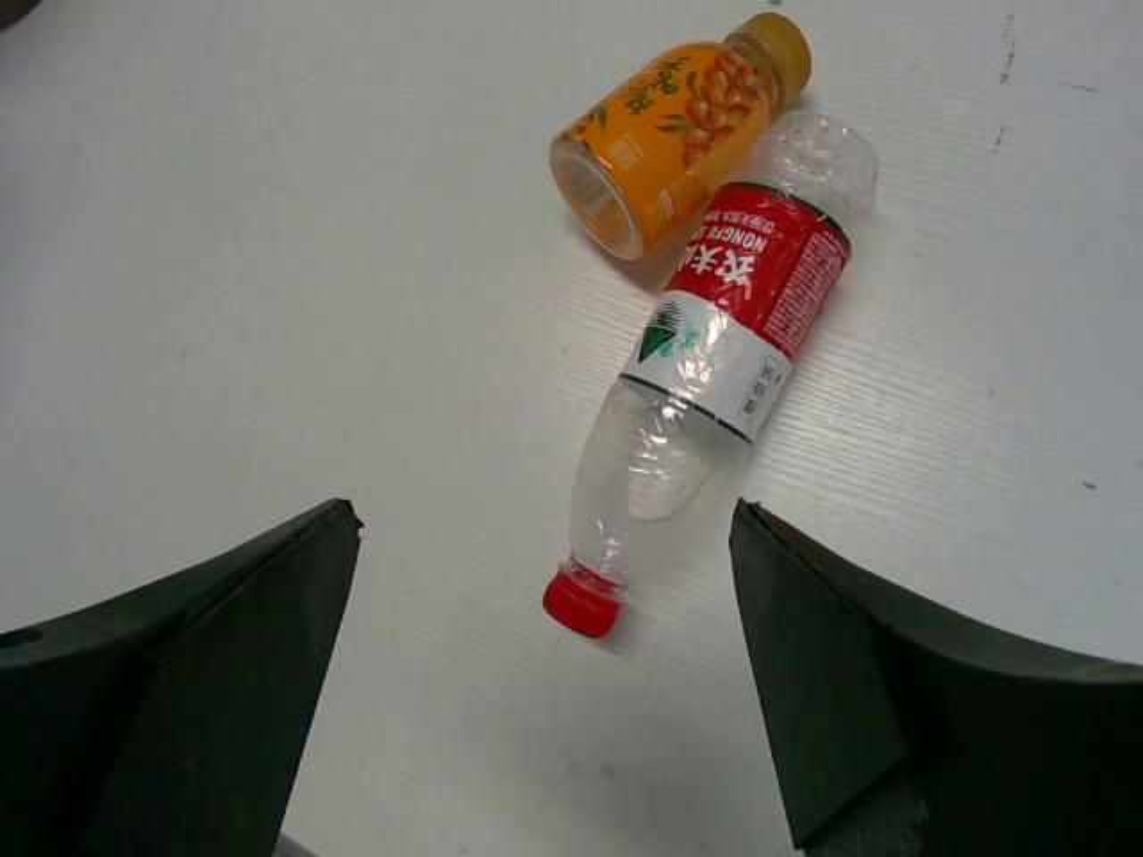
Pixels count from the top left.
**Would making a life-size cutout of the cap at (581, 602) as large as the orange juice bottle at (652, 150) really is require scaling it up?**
yes

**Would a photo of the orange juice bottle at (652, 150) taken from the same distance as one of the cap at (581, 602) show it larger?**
yes

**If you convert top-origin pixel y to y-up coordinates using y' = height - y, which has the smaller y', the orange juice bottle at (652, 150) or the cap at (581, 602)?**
the cap

